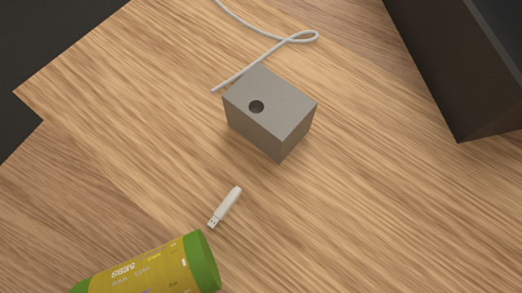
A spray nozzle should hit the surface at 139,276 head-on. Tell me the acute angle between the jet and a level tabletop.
~74°
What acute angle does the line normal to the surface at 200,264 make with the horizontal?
~81°
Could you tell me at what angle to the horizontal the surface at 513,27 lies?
~0°
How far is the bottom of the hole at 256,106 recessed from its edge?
~1.4 cm
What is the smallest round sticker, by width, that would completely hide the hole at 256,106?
~1.6 cm
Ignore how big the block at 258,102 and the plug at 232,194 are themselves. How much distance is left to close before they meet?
~5.2 cm
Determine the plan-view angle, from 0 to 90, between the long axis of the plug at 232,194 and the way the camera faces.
~36°
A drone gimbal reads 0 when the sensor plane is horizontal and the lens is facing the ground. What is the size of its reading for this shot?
~23°
